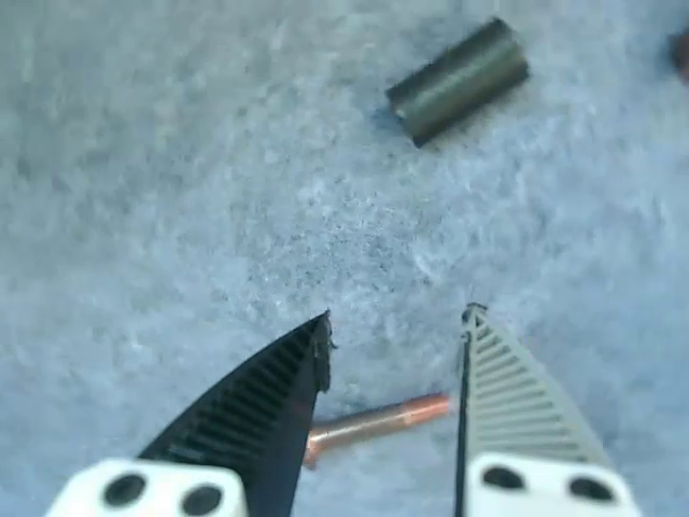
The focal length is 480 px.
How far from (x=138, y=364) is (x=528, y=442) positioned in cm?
14.2

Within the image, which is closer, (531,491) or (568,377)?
(531,491)

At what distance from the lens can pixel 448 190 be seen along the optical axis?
0.484 ft

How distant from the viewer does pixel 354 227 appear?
0.153 metres

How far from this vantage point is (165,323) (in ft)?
0.558

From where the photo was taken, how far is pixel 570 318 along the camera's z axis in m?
0.159

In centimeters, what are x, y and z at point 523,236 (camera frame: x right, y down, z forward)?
(5.6, -0.7, 15.1)

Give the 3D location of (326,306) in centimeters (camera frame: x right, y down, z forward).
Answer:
(-0.6, 1.6, 16.4)

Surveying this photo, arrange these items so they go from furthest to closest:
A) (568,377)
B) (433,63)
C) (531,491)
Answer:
1. (568,377)
2. (433,63)
3. (531,491)

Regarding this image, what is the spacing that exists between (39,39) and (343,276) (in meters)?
0.114

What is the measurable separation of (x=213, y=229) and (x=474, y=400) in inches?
3.90

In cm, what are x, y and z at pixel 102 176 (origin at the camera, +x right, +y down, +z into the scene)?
(-7.6, -2.6, 15.3)

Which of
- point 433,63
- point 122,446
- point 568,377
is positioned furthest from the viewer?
point 122,446

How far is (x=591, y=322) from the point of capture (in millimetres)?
159

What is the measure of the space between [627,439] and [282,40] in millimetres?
177

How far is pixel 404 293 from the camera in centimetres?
16.0

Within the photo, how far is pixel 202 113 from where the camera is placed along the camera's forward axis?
14.5cm

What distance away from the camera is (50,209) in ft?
0.519

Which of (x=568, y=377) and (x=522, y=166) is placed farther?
(x=568, y=377)

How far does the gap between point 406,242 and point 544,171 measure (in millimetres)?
46

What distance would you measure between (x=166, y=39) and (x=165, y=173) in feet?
0.127

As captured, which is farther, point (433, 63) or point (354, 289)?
point (354, 289)

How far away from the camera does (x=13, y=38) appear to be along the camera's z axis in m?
0.141
